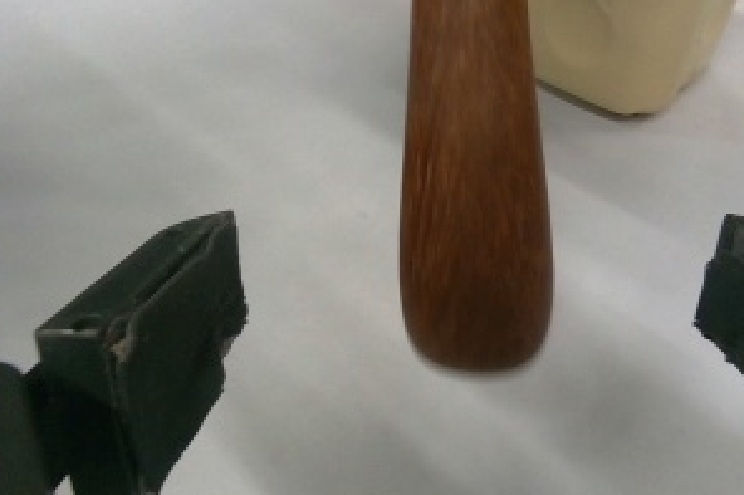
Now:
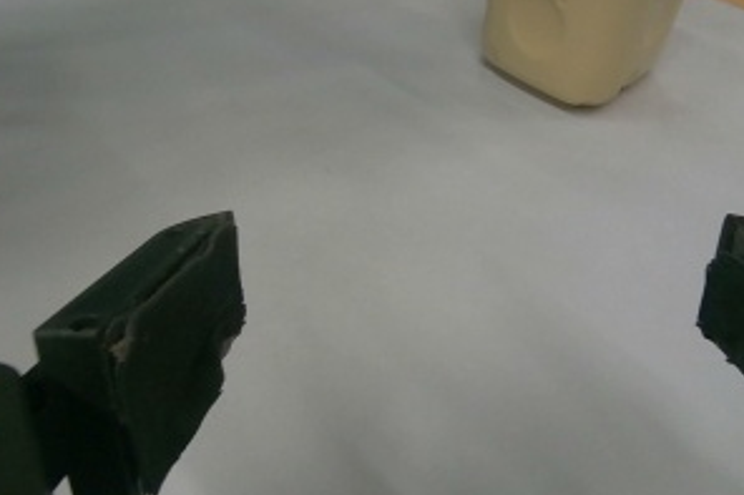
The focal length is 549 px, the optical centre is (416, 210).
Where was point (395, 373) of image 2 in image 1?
[462, 452]
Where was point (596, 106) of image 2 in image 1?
[651, 113]
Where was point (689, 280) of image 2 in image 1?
out of view
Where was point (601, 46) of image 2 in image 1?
[656, 51]
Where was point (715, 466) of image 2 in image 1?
out of view
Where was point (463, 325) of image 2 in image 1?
[531, 389]
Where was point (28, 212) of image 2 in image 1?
[59, 288]
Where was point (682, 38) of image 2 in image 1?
[738, 22]
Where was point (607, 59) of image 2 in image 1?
[662, 63]
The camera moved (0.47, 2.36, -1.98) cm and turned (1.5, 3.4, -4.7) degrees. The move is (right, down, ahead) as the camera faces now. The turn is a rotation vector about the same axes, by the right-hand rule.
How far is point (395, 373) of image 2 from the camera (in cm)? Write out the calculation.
Match in image 1: (462, 452)
Lens distortion: small
Corrected for the turn = (462, 452) rotated by (-1.5, -3.4, 4.7) degrees = (409, 470)
Shift in y = 470 - 373 = 97 px
Pixels from centre = 470 - 210 = 260 px
Depth = (focal length × move down - pixels from centre × move ahead) / shift = (549 × 2.36 - 260 × (-1.98)) / 97 = (1295.64 - (-514.8)) / 97 = 1810.44 / 97 = 18.7 cm
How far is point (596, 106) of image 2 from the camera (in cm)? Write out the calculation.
Match in image 1: (651, 113)
Lens distortion: small
Corrected for the turn = (651, 113) rotated by (-1.5, -3.4, 4.7) degrees = (619, 148)
Shift in y = 148 - 106 = 42 px
Pixels from centre = 148 - 210 = -62 px
Depth = (focal length × move down - pixels from centre × move ahead) / shift = (549 × 2.36 - (-62) × (-1.98)) / 42 = (1295.64 - 122.76) / 42 = 1172.88 / 42 = 27.9 cm
